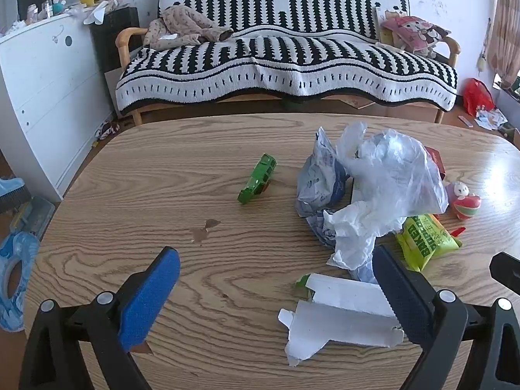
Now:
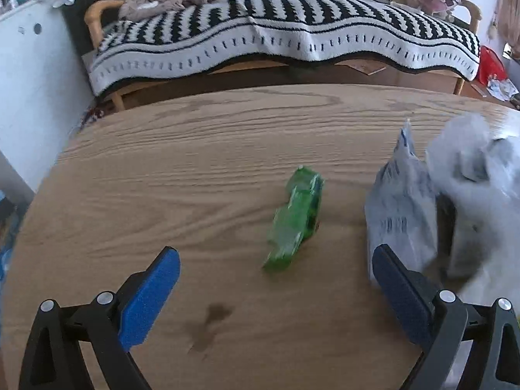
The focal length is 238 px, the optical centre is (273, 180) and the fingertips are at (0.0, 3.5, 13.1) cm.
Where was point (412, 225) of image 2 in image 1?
[320, 181]
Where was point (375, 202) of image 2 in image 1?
[304, 173]
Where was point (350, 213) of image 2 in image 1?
[291, 181]
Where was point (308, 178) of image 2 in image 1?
[266, 159]
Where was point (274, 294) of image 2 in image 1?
[242, 215]
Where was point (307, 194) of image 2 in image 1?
[265, 165]
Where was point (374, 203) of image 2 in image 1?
[303, 174]
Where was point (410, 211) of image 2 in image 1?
[320, 175]
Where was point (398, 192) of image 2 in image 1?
[313, 165]
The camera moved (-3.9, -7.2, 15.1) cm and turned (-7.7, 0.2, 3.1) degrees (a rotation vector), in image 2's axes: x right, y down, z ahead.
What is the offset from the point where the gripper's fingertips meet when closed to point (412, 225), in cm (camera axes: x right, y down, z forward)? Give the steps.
Match in image 1: (320, 181)
Lens distortion: too large to triangulate
Estimated depth ≈ 13.7 cm
Right of the camera ≈ 9.3 cm
Down from the camera ≈ 3.0 cm
Offset = (right, down, depth) − fingertips = (9.3, 3.0, 13.7) − (0.0, 3.5, 13.1) = (9.3, -0.5, 0.6) cm
Is that point where the fingertips would close? no
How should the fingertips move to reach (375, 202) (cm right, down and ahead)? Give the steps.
Match in image 1: (304, 173)
Lens distortion: too large to triangulate
Estimated depth ≈ 17.1 cm
Right of the camera ≈ 7.9 cm
Down from the camera ≈ 1.7 cm
Offset = (right, down, depth) − fingertips = (7.9, 1.7, 17.1) − (0.0, 3.5, 13.1) = (7.9, -1.8, 4.0) cm
Is that point where the fingertips would close? no
